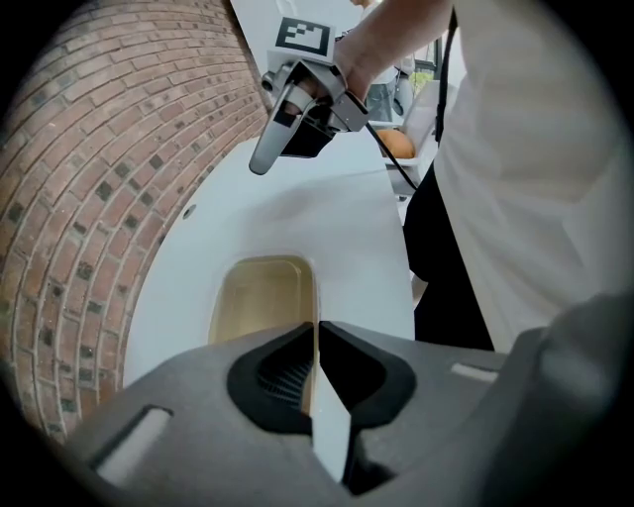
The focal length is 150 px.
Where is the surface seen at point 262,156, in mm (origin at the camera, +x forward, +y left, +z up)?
(146, 62, 106)

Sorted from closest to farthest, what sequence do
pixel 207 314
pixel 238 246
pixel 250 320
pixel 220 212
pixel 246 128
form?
pixel 250 320, pixel 207 314, pixel 238 246, pixel 220 212, pixel 246 128

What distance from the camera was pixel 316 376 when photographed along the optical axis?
0.130 m

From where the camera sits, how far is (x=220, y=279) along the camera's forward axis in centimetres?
21.6

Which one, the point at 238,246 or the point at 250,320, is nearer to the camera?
the point at 250,320

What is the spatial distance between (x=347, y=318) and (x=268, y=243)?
0.528ft

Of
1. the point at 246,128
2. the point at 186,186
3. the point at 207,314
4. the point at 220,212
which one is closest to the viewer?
the point at 207,314

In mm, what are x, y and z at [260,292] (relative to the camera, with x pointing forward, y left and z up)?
(181, 74, -53)

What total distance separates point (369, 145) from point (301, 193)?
25.1cm

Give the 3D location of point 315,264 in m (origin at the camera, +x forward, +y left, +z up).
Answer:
(0.198, 0.003, -0.018)

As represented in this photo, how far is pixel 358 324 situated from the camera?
151 millimetres

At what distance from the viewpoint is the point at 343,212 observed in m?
0.235

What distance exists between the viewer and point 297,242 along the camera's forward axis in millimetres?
222

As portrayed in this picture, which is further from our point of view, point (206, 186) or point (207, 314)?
point (206, 186)

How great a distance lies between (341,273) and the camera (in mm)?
185

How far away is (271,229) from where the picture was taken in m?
0.247

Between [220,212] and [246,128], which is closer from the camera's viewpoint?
[220,212]

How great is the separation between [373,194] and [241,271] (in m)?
0.240

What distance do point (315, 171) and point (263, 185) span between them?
128 millimetres

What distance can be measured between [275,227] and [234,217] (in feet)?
0.386

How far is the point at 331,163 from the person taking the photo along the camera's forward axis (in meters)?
0.318

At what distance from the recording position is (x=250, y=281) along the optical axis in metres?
0.180

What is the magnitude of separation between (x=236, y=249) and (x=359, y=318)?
22.1cm
